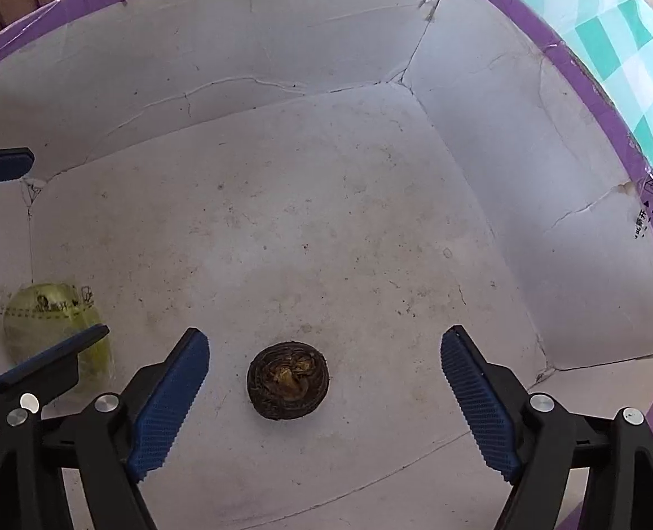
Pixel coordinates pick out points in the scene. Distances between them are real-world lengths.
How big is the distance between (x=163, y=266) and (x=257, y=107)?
0.122 metres

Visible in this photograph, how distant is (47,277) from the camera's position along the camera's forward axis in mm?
162

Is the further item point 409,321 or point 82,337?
point 409,321

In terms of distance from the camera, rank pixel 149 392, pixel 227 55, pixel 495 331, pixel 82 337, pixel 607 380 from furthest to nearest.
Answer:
1. pixel 495 331
2. pixel 227 55
3. pixel 607 380
4. pixel 82 337
5. pixel 149 392

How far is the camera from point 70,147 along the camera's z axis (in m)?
0.167

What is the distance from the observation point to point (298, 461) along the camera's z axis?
159 millimetres

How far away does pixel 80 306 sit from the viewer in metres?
0.131

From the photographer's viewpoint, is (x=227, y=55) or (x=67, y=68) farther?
(x=227, y=55)

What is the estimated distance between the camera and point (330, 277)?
7.49 inches

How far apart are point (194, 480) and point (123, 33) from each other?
0.754 feet

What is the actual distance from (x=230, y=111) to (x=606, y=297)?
0.840ft

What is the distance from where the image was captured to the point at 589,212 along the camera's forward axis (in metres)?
0.146

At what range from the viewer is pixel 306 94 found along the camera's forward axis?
22.1 centimetres

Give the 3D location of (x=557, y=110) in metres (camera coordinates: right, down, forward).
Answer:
(0.124, -0.080, 0.141)

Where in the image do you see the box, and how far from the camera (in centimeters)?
(606, 106), 11.5 centimeters

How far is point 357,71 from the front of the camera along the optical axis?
21.5 centimetres

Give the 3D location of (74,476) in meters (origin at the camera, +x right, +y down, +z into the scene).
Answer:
(-0.143, 0.124, 0.131)

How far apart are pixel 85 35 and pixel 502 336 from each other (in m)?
0.285
